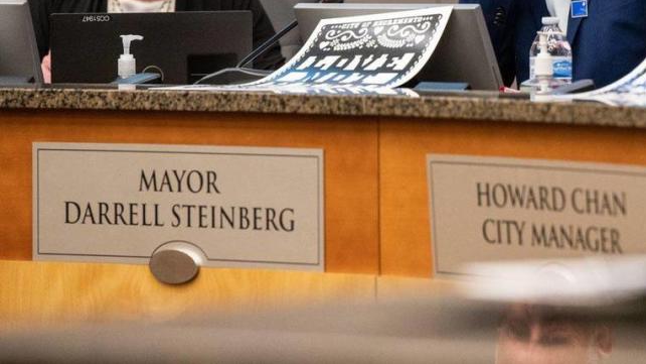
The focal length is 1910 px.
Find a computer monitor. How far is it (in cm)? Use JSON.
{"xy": [450, 51], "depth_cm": 278.7}
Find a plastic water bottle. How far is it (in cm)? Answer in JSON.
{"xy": [554, 52], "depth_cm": 297.0}
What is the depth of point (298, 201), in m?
2.55
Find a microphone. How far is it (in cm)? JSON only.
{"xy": [288, 28], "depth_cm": 302.5}
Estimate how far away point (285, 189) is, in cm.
255.4
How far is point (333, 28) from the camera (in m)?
2.95
